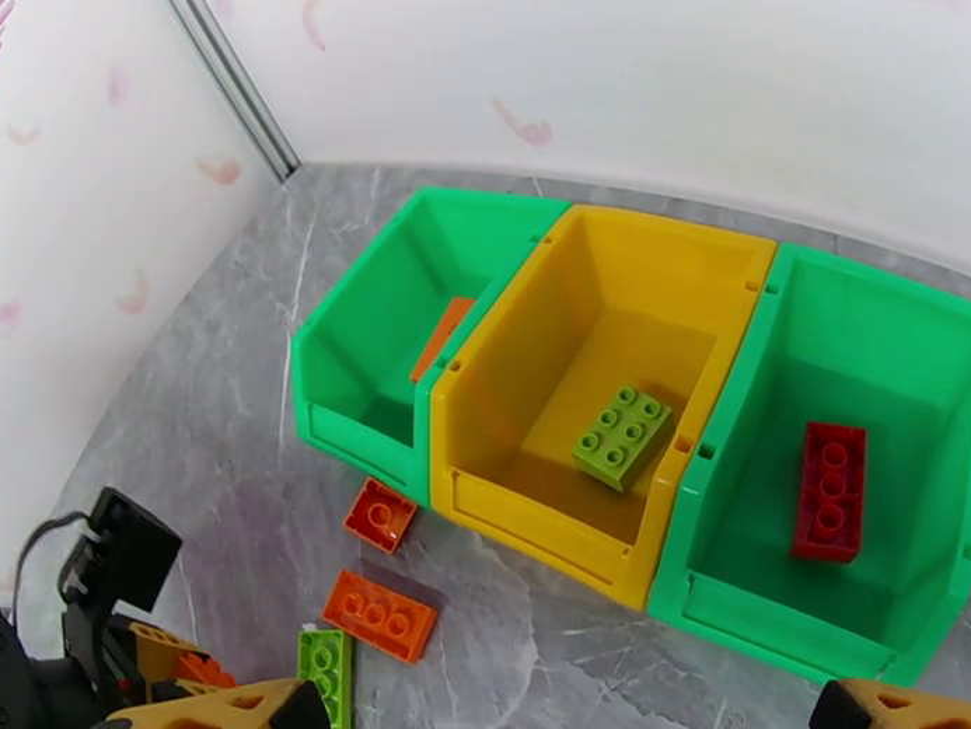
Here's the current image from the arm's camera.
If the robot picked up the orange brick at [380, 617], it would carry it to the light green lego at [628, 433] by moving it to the right in the frame.
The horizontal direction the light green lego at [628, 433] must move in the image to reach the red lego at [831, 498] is right.
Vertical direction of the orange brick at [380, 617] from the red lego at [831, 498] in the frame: down
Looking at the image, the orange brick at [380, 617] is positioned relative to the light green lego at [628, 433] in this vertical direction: down.
